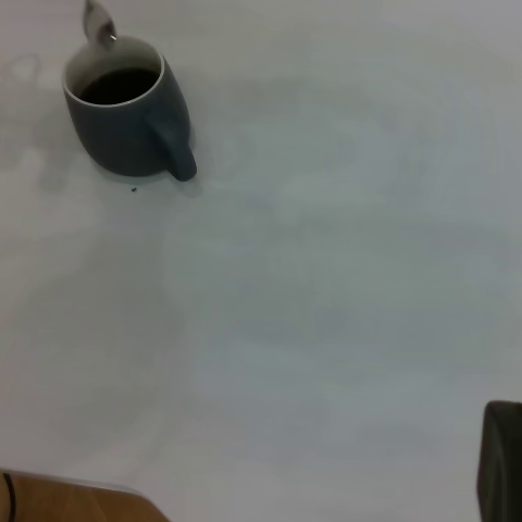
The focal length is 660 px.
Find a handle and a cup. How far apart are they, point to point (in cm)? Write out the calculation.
Handle: pixel (183, 168), depth ≈ 56.8 cm
Cup: pixel (135, 136), depth ≈ 54.6 cm
Difference across the image ≈ 4.1 cm
Depth difference = 56.8 − 54.6 = 2.2 cm
Total distance = √(difference across the image² + depth difference²) = √(4.1² + 2.2²) = 4.7 cm
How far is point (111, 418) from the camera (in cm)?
47.6
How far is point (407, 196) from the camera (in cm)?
57.9
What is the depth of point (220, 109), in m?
0.624
